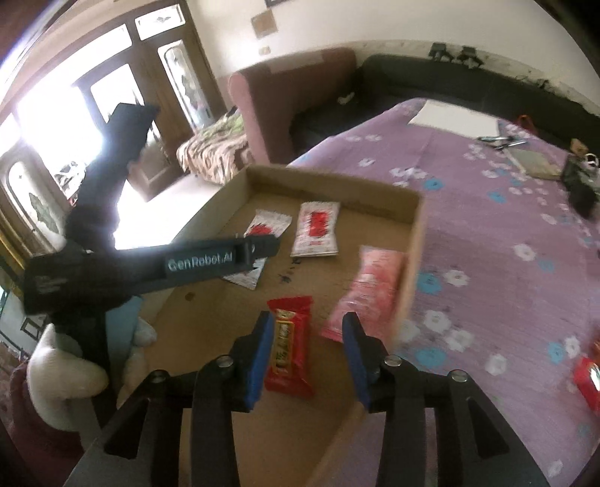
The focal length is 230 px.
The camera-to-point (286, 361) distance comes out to 13.7 cm.
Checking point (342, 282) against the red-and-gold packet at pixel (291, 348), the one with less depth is the red-and-gold packet at pixel (291, 348).
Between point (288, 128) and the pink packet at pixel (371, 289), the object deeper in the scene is point (288, 128).
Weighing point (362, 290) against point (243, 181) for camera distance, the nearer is point (362, 290).
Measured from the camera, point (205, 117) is 244.8 cm away.
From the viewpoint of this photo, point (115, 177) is 7.0 cm away.
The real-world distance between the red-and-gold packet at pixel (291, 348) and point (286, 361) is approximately 0.9 cm.
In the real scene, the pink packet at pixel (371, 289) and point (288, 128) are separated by 129.8 cm, point to point.
